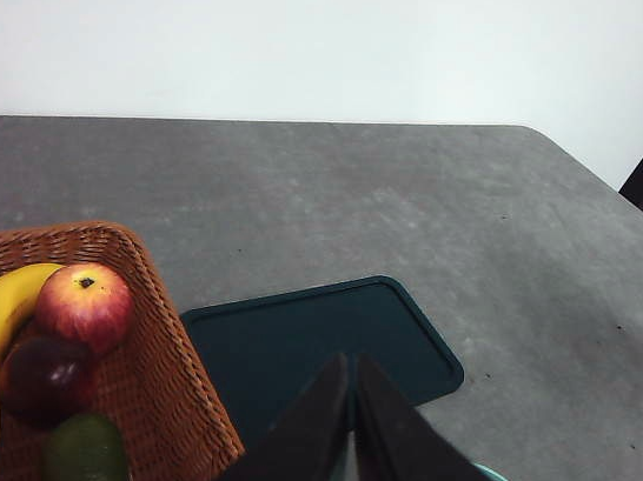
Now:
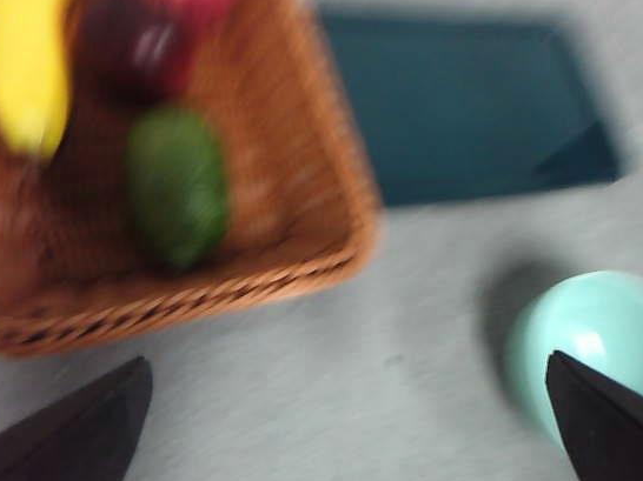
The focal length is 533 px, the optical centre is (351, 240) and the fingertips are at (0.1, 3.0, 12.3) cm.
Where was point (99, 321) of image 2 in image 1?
out of view
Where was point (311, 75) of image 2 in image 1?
[187, 367]
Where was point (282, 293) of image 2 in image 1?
out of view
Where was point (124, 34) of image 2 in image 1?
[37, 378]
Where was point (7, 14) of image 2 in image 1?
out of view
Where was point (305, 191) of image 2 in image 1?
[191, 459]
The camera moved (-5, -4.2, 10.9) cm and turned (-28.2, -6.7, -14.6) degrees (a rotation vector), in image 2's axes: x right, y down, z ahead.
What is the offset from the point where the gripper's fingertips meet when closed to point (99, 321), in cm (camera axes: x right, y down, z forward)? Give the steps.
Same point in image 1: out of view, so can't triangulate
Depth by eye ~ 22.5 cm
Right of the camera = (x - centre x) * depth / focal length = (99 - 351) * 22.5 / 533 = -10.6 cm
Down from the camera = (y - centre y) * depth / focal length = (321 - 240) * 22.5 / 533 = 3.4 cm
From the fingertips = (right, down, depth) - fingertips = (-10.6, 3.4, 22.5) - (0.1, 3.0, 12.3) = (-10.7, 0.4, 10.2) cm
Between the fingers? no
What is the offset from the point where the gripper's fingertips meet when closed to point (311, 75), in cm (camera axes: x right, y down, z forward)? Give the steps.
Same point in image 1: (187, 367)
Lens distortion: small
With the camera's turn undone = (187, 367) rotated by (28.2, 6.7, 14.6) degrees = (258, 64)
Parallax in x = 258 - 311 = -53 px
Pixels from centre = 258 - 351 = -93 px
Depth = (focal length * move right - pixels from centre * move ahead) / parallax = (533 * (-5) - (-93) * 10.9) / (-53) = (-2665 - (-1013.7)) / (-53) = -1651.3 / (-53) = 31.2 cm
Right of the camera = (x - centre x) * depth / focal length = (311 - 351) * 31.2 / 533 = -2.3 cm
Down from the camera = (y - centre y) * depth / focal length = (75 - 240) * 31.2 / 533 = -9.7 cm
From the fingertips = (right, down, depth) - fingertips = (-2.3, -9.7, 31.2) - (0.1, 3.0, 12.3) = (-2.4, -12.7, 18.9) cm
Between the fingers? no
